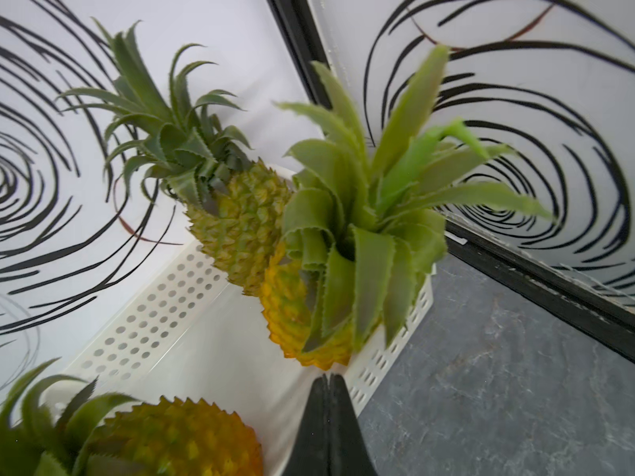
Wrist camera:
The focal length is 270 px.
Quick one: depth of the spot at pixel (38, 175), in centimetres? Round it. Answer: 25
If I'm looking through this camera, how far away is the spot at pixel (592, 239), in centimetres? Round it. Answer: 20
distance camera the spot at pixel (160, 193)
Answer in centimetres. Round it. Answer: 31
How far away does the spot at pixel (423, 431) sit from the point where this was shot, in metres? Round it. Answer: 0.20
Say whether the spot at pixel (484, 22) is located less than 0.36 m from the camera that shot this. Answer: Yes
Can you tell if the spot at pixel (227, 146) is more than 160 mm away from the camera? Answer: Yes
